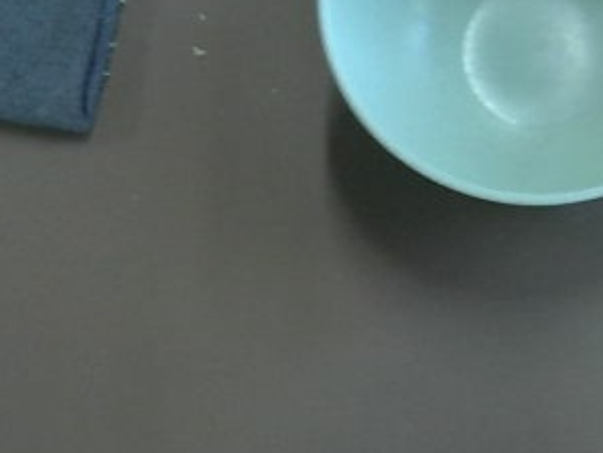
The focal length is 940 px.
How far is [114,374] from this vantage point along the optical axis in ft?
1.15

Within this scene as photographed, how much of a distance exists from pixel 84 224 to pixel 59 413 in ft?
0.23

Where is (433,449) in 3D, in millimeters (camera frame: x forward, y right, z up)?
(318, 45, -77)

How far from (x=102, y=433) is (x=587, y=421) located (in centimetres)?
17.4

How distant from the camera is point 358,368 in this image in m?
0.33

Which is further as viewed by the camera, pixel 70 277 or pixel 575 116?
pixel 70 277

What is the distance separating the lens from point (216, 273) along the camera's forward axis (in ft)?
1.15

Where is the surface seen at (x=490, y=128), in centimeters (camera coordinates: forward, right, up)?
(32.7, 6.6, 3.4)

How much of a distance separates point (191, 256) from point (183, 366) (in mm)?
40

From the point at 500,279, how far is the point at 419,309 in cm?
3.1

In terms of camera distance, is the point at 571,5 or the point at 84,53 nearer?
the point at 571,5

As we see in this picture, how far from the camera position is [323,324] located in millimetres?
336

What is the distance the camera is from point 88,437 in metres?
0.35

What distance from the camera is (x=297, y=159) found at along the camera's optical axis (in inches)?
13.76

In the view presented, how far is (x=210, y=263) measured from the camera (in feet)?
1.15

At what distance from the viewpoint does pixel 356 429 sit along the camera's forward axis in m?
0.33

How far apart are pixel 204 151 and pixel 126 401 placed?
9.6cm

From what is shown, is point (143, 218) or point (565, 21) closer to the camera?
point (565, 21)

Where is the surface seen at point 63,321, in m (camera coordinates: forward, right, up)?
(0.359, -0.087, -0.036)

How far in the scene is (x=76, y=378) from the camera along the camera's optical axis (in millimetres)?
354

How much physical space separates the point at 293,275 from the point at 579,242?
103mm
